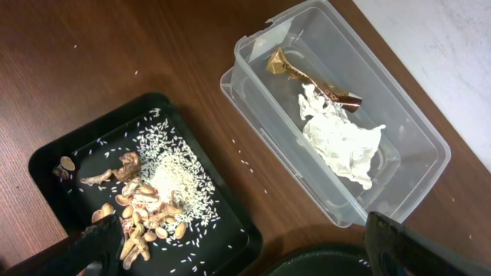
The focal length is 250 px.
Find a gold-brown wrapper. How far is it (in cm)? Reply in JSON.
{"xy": [278, 66], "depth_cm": 42.4}
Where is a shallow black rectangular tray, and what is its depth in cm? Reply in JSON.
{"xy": [115, 129], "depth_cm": 35.9}
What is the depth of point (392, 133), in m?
0.429
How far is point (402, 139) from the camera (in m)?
0.420
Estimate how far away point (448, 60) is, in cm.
46.4
